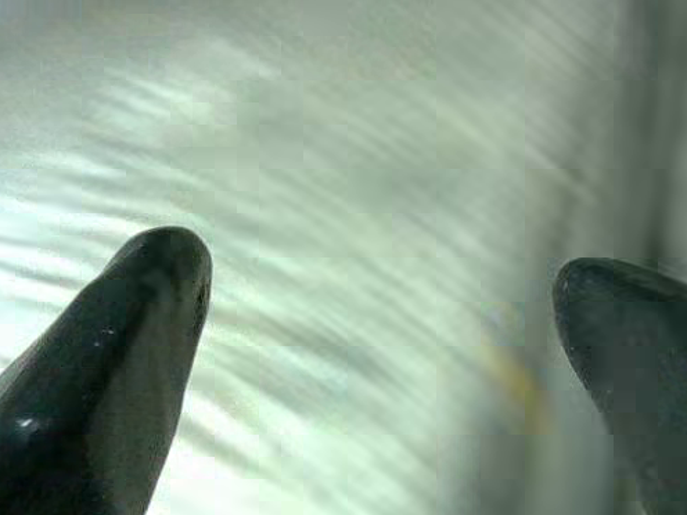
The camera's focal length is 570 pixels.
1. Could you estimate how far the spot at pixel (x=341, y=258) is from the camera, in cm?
31.3
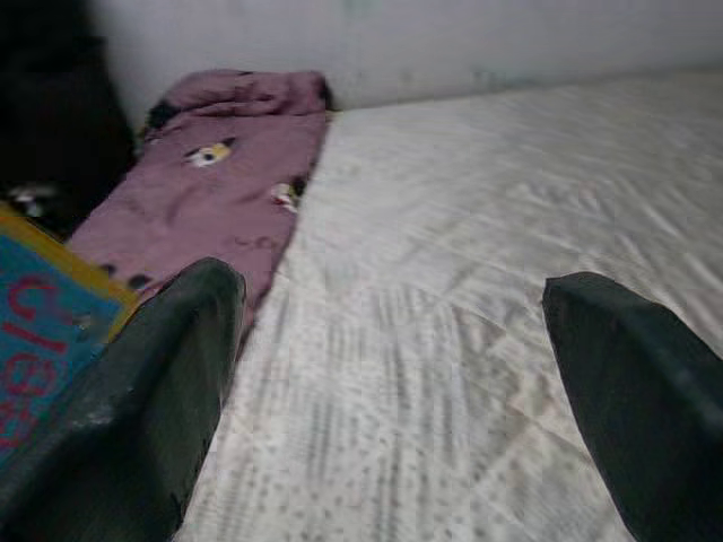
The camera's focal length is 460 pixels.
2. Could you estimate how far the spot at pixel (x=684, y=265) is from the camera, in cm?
59.6
